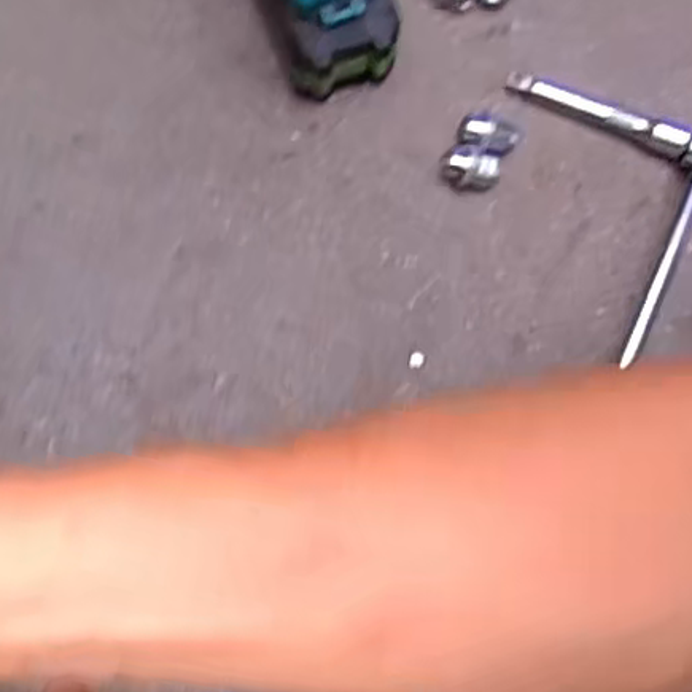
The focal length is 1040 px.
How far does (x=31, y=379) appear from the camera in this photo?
658 millimetres

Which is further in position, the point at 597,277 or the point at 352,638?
the point at 597,277

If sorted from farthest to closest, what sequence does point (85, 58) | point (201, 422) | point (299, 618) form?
point (85, 58) > point (201, 422) > point (299, 618)

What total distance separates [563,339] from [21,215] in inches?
14.58

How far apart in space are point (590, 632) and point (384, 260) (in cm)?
46.7

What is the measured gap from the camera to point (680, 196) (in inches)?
27.56

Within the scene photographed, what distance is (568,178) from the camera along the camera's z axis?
2.305 ft

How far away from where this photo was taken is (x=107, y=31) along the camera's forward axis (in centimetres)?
73.4

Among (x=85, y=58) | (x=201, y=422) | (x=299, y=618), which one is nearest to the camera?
(x=299, y=618)

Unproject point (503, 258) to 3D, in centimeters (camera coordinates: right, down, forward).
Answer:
(10.5, -5.9, 69.8)

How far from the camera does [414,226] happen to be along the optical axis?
707mm

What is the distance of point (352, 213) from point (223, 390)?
0.494 feet

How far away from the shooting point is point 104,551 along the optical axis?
22.8 cm

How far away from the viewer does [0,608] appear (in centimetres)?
22.3

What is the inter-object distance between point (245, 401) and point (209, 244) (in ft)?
0.358

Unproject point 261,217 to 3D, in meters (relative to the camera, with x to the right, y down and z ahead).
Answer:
(-0.057, -0.088, 0.702)

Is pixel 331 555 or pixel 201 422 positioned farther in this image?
pixel 201 422

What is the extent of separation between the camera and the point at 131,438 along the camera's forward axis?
666mm

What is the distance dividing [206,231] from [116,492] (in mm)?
471

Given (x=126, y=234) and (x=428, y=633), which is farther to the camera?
(x=126, y=234)

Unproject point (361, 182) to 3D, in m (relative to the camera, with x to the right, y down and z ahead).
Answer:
(0.011, -0.113, 0.712)

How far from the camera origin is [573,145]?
2.317 feet

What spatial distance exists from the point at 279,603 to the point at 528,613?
58 millimetres
